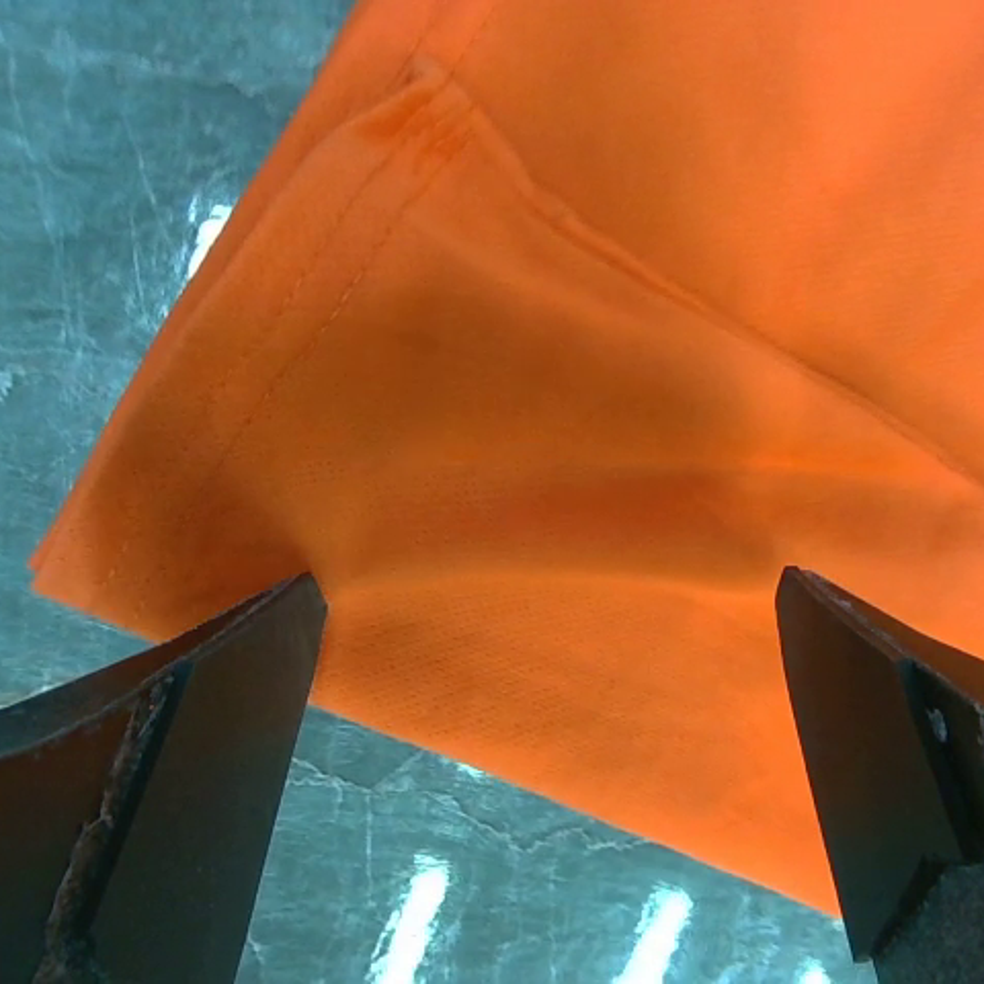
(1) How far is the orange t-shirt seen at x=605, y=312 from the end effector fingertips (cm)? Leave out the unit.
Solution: 5.3
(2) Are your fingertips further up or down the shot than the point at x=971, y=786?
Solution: up
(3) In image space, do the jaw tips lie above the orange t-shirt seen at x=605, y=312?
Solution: no
